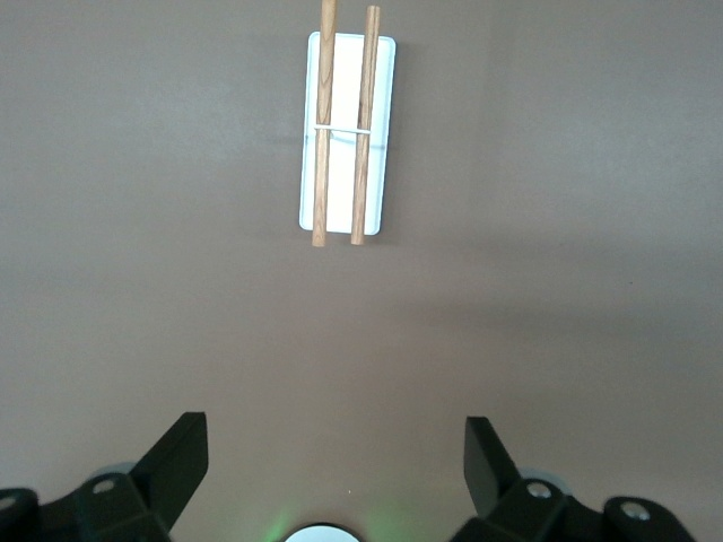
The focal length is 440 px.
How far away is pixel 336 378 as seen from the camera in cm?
63.0

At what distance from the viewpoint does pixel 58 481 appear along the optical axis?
0.678m

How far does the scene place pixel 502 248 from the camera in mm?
584

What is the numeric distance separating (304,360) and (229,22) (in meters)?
0.450

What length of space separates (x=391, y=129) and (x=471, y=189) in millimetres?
129

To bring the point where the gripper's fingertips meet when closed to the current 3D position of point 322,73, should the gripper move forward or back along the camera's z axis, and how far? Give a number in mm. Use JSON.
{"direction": "forward", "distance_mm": 256}

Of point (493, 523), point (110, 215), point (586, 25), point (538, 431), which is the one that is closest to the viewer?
point (493, 523)

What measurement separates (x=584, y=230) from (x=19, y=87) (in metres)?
0.752

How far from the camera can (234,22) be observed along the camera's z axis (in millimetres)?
533

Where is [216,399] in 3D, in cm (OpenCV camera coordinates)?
(-21.9, 18.1, 64.1)

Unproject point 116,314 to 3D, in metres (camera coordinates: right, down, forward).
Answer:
(-0.352, 0.055, 0.617)

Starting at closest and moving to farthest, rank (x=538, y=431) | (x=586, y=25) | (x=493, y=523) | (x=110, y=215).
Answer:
(x=493, y=523), (x=586, y=25), (x=110, y=215), (x=538, y=431)

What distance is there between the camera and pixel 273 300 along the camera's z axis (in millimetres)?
608

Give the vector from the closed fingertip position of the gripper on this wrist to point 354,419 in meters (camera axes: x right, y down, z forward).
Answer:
(-0.006, 0.149, 0.478)

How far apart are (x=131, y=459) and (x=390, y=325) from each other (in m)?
0.451

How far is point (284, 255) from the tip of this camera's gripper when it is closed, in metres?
0.449

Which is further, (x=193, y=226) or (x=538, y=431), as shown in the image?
(x=538, y=431)

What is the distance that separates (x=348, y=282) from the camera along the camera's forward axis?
1.966 feet

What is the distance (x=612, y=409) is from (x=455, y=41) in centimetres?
54.8

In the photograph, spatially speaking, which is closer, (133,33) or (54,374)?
(133,33)

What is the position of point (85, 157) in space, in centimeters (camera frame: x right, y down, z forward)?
(-36.8, -15.6, 57.1)

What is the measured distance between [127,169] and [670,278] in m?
0.740

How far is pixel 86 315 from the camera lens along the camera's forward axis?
61.8 cm

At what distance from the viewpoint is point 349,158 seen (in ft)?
1.814

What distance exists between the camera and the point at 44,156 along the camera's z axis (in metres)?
0.572

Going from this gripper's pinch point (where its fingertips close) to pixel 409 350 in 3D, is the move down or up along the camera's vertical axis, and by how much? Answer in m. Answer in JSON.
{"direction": "down", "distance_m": 0.043}

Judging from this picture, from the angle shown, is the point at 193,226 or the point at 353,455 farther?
the point at 353,455
